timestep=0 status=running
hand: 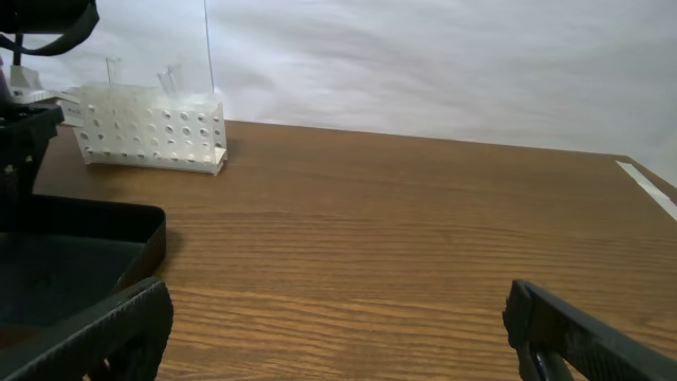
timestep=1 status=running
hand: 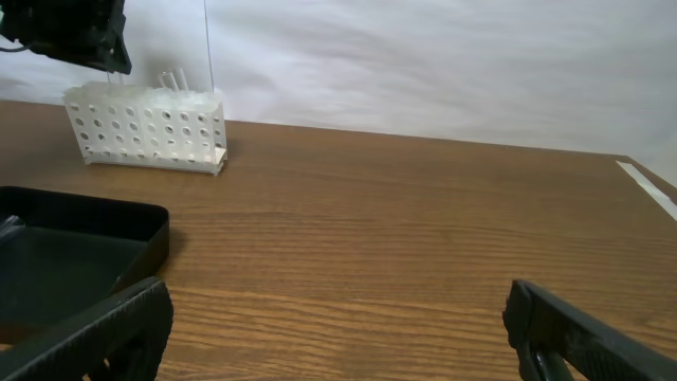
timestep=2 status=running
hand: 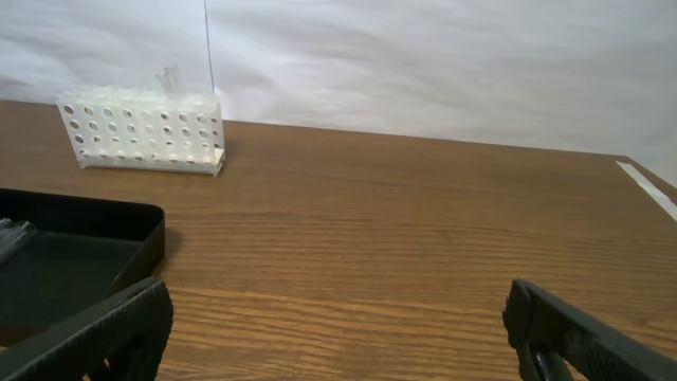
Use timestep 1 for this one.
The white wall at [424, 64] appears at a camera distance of 56.1 centimeters.
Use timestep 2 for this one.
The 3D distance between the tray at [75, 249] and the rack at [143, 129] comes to 16.6 centimeters.
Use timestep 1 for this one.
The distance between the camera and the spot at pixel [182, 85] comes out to 59.1 centimeters.
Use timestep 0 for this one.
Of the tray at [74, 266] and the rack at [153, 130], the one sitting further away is the rack.
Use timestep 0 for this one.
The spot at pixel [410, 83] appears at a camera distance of 58.0 centimeters.
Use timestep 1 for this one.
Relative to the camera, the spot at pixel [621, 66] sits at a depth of 55.6 centimeters.
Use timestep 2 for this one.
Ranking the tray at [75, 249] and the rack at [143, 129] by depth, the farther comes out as the rack.
